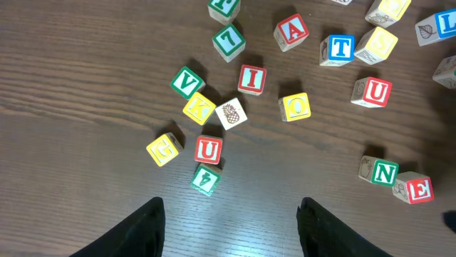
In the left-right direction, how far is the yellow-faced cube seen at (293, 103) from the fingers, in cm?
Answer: 8 right
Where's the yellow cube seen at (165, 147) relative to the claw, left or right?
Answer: left
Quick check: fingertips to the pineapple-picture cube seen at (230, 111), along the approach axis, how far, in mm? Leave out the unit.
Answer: 188
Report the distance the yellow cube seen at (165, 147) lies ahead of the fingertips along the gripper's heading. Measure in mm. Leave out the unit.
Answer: 172
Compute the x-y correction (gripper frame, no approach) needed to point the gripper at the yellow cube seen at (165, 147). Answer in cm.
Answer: 8 left; 7 down
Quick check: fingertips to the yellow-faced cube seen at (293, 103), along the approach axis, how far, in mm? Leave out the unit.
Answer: 192
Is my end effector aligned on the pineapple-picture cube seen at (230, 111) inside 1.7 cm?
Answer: no
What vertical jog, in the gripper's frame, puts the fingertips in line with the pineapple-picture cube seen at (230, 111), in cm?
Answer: 3 down
